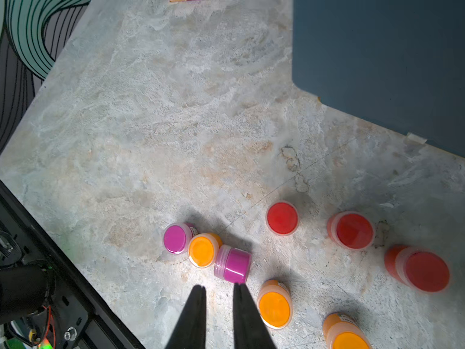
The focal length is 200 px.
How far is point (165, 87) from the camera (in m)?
0.31
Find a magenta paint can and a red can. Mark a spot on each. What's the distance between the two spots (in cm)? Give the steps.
Magenta paint can: at (179, 233), depth ≈ 23.1 cm
Red can: at (413, 265), depth ≈ 16.7 cm
Difference across the image ≈ 20.3 cm
Depth difference = 23.1 − 16.7 = 6.4 cm
Straight-line distance = √(difference across the image² + depth difference²) = √(20.3² + 6.4²) = 21.3 cm
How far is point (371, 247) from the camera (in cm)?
20.5
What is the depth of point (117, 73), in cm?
34.8
